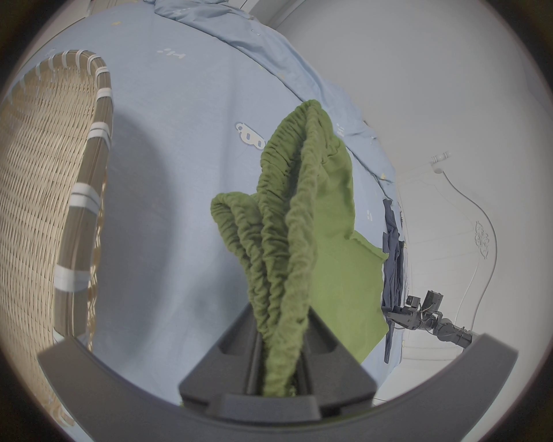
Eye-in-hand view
**Question:** How far away does the spot at pixel 218,282 sit from the point where this was shot (millimetres)? A rough figure will do. Just the number.
**Answer:** 126

**Question:** Which one is closer to the lens, the spot at pixel 218,273 or the spot at pixel 402,171, in this image?
**Answer:** spot at pixel 218,273

**Question:** How much depth separates the spot at pixel 212,268 from the spot at pixel 406,174 (millimetres)? A rough figure will do. Just the number.
**Answer:** 846

**Question:** Distance from camera to the spot at pixel 344,105 minus distance to the spot at pixel 213,239: what is it (millimetres)? A rough figure will do. Just the number.
**Answer:** 320

**Question:** Next, the distance between the spot at pixel 212,268 and the spot at pixel 218,282. Measure in millimetres. A rough figure will do. Just the number.
**Answer:** 14

